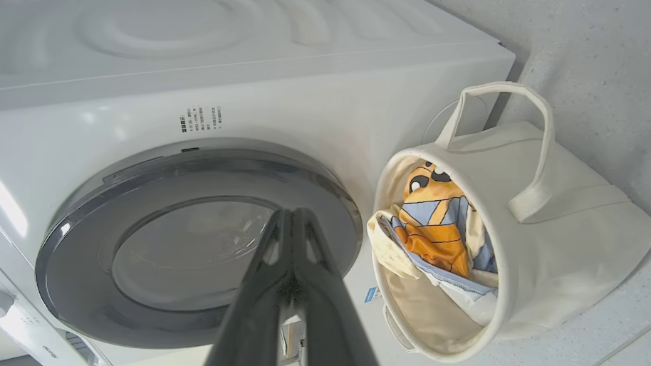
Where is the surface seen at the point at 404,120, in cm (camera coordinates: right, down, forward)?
(11.6, -9.4, 54.3)

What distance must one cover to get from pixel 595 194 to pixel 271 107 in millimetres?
407

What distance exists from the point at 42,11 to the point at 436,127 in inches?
26.23

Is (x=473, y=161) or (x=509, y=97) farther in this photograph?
(x=509, y=97)

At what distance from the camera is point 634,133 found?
0.445m

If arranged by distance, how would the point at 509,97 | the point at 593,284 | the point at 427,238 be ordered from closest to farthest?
the point at 593,284, the point at 427,238, the point at 509,97

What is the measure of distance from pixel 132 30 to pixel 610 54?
0.640 m

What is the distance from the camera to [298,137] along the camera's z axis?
19.45 inches

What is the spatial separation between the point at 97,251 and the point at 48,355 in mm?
361

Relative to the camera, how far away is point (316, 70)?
0.452m

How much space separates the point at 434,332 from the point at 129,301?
535mm

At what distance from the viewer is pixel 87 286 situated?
517 mm

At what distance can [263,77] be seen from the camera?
427 mm

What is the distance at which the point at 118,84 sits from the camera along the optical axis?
0.382m

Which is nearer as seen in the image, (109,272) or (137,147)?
(137,147)

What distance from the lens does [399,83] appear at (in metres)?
0.498

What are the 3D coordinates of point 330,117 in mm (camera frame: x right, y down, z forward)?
(6, -92, 493)

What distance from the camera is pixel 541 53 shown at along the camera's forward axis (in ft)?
1.808

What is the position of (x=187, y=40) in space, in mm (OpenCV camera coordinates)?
(-192, -198, 476)

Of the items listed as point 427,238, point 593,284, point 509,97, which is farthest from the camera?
point 509,97

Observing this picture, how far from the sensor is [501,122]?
61.4 cm

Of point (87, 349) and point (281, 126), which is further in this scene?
point (87, 349)

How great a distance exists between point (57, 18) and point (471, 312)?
799 mm
